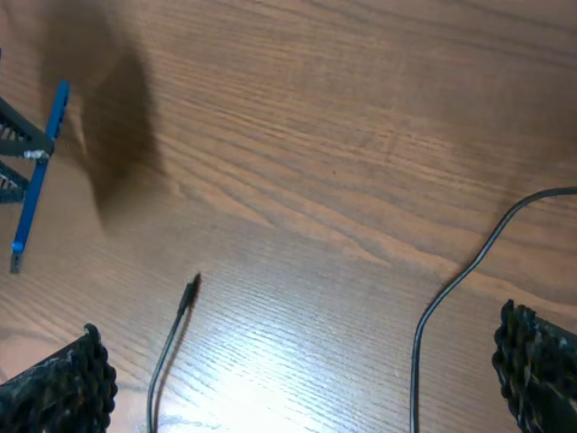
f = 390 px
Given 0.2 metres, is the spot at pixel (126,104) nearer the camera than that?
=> No
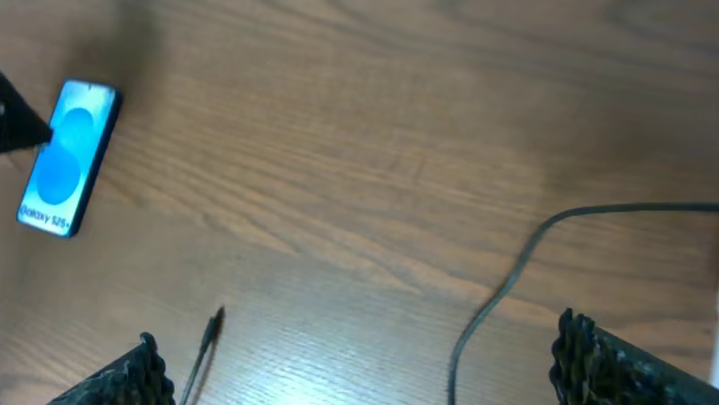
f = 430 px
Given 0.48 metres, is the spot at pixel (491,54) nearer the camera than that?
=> Yes
